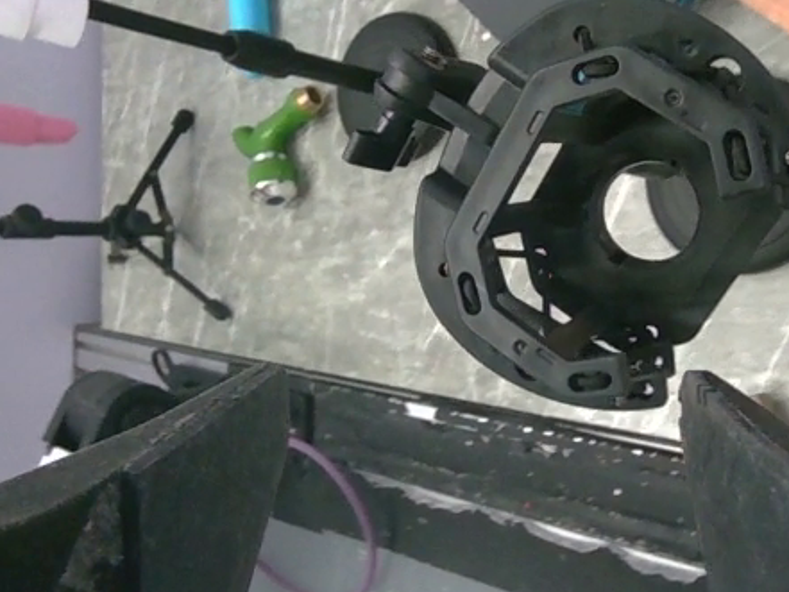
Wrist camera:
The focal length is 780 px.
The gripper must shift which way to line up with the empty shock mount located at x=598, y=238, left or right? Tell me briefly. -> Right, judging by the image.
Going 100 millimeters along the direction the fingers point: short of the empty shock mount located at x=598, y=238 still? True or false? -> false
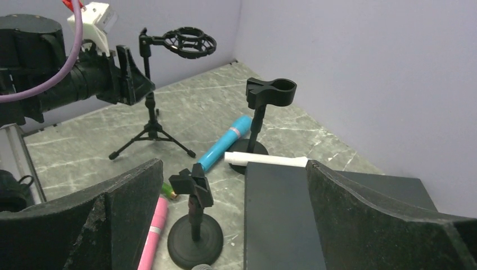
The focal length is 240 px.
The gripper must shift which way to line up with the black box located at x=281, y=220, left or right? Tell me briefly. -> Right, judging by the image.
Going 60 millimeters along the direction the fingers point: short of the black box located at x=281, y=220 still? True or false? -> true
